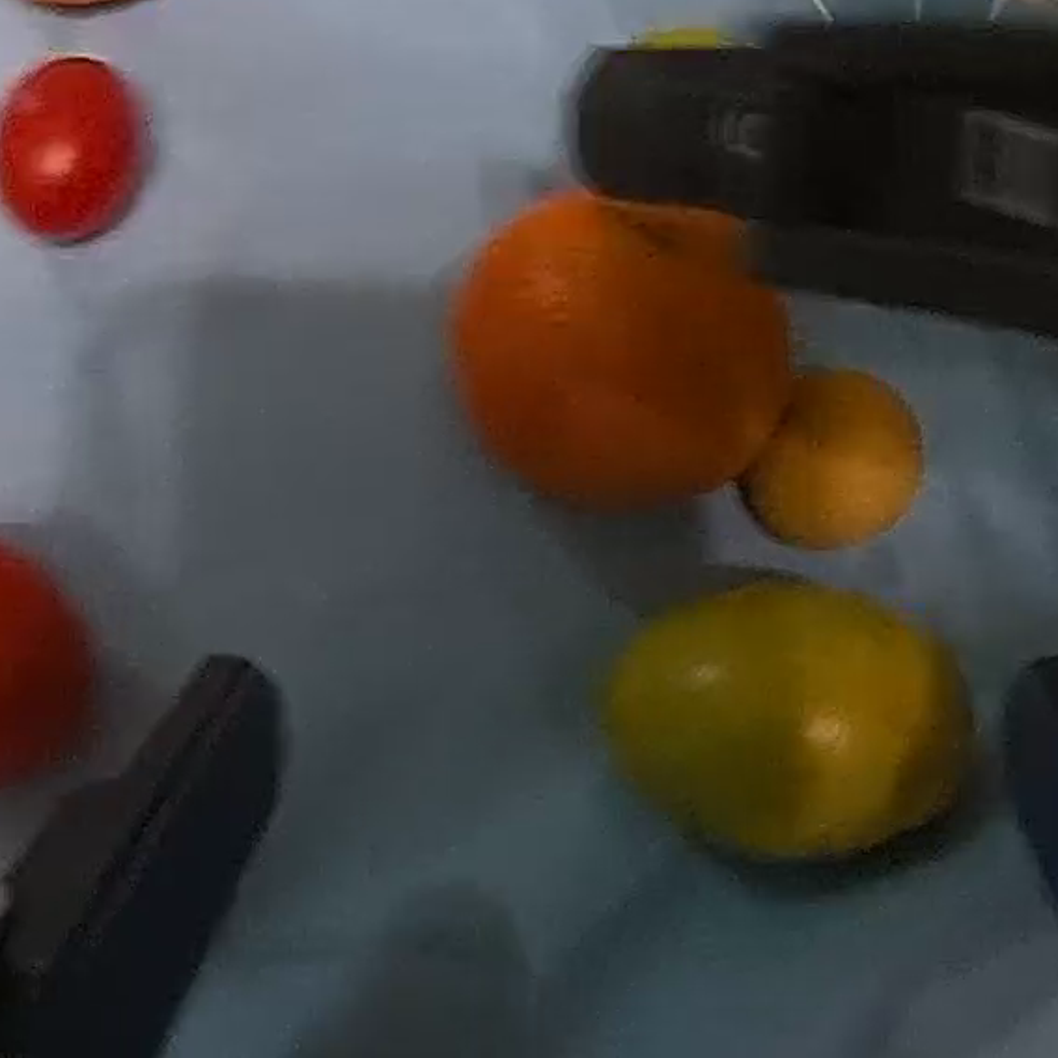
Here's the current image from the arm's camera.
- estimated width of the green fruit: 4 cm.
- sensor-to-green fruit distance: 12 cm.
